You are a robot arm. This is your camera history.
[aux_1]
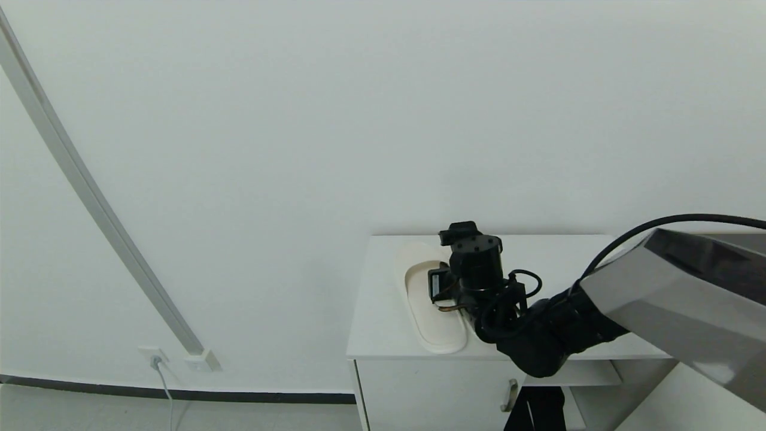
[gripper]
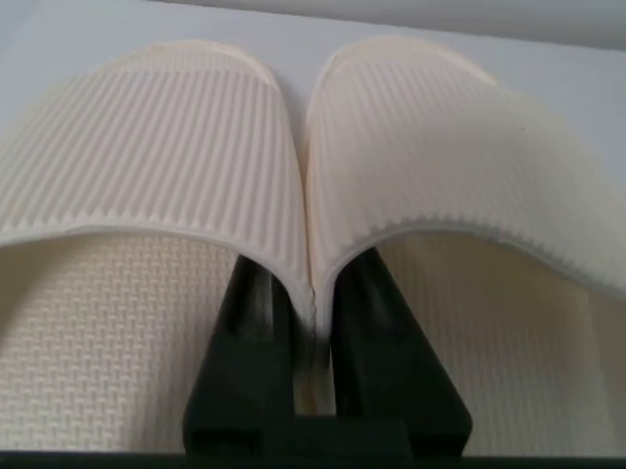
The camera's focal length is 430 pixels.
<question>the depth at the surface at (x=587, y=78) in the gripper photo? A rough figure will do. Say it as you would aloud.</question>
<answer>Twenty-six centimetres.</answer>
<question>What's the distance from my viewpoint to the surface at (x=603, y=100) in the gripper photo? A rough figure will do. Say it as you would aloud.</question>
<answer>Twenty-five centimetres.</answer>
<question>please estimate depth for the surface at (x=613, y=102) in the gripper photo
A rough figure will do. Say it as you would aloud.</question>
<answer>Twenty-five centimetres.</answer>
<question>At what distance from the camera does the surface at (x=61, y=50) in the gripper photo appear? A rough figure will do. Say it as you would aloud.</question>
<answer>Twenty-four centimetres.</answer>
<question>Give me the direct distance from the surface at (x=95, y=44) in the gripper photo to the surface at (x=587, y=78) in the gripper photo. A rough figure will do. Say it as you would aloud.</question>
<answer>Twenty-nine centimetres.</answer>
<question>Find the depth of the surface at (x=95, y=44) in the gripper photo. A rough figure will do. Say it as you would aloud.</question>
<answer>Twenty-five centimetres.</answer>
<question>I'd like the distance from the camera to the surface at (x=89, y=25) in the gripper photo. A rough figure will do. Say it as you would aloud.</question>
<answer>Twenty-five centimetres.</answer>
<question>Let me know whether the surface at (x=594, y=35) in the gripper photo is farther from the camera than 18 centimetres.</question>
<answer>Yep.</answer>
